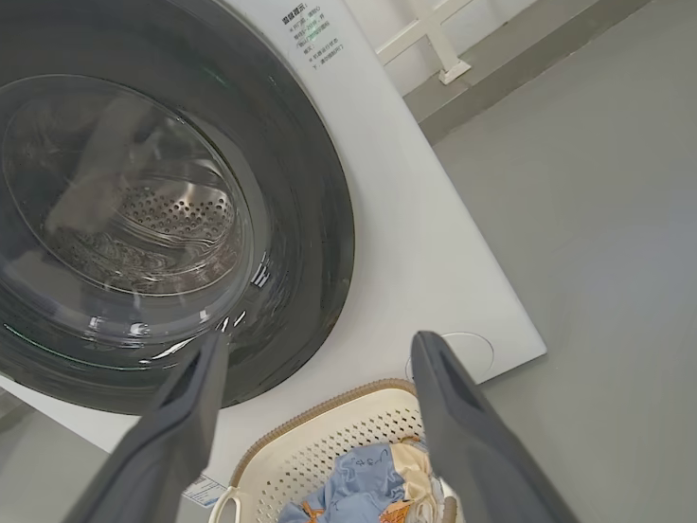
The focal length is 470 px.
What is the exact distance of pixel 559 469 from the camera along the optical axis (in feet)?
1.648

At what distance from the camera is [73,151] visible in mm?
420

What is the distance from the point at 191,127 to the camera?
37.0 cm

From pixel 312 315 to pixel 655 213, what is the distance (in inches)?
20.09

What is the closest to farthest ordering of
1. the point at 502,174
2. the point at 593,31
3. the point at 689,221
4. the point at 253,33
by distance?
the point at 253,33 < the point at 689,221 < the point at 502,174 < the point at 593,31

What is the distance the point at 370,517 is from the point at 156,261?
0.362 m

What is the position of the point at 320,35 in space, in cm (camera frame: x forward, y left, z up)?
(35.5, 2.2, 17.2)

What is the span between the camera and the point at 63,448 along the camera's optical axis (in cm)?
119.3

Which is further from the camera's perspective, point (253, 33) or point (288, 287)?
point (288, 287)

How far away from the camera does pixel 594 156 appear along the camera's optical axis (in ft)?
2.677

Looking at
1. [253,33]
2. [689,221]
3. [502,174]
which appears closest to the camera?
[253,33]

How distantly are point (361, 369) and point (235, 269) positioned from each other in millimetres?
197

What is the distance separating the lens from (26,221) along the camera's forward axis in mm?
453

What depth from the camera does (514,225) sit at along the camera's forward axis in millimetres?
807

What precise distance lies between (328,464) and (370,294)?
25.9cm

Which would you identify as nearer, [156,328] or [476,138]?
[156,328]

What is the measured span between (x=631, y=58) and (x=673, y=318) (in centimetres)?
64.9

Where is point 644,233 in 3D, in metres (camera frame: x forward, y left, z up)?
(0.652, -0.390, 0.037)

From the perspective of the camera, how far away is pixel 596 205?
2.421ft

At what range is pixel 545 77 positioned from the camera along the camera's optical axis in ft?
3.618

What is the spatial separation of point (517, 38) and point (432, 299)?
0.927 m

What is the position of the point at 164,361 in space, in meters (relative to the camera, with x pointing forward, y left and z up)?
(0.506, 0.207, -0.112)

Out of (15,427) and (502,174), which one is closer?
(502,174)
